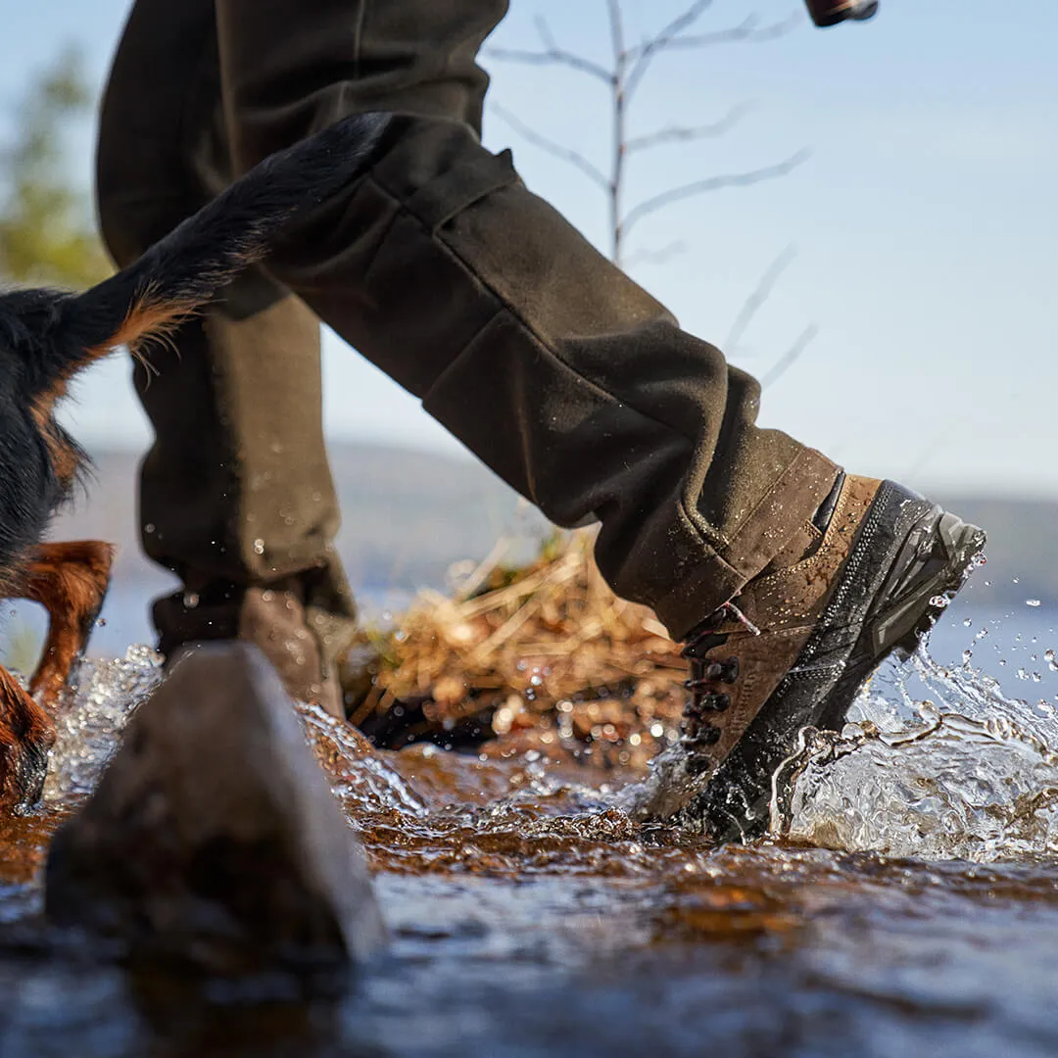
Width-wise, the hiking boot at pixel (811, 642) comes in at 0.3 feet.
Between the dried grass clump and the boot sole, the one lying at greater depth is the dried grass clump.
The hiking boot at pixel (811, 642) appears at a camera distance of 4.1 feet.
